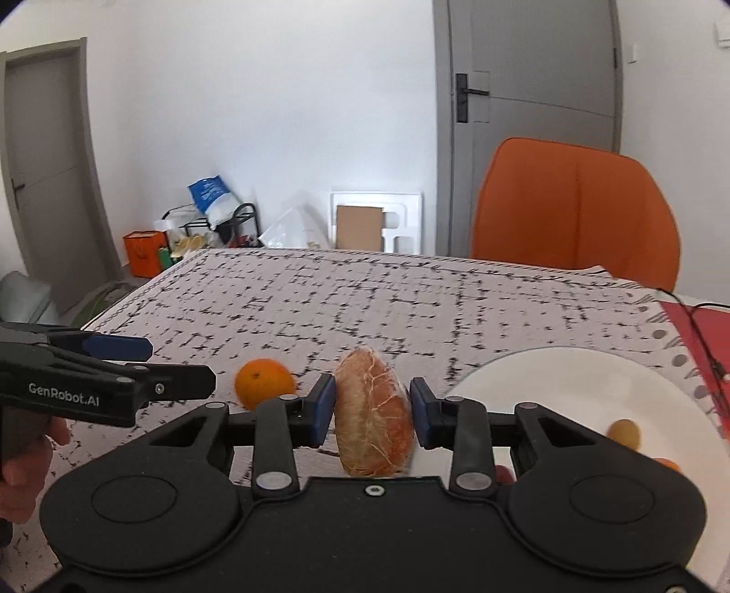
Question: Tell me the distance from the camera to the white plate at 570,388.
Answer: 7.8 inches

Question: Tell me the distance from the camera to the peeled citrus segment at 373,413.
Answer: 4.4 inches

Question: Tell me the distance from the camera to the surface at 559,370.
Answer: 8.0 inches

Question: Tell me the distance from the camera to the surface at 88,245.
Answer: 75.0 inches

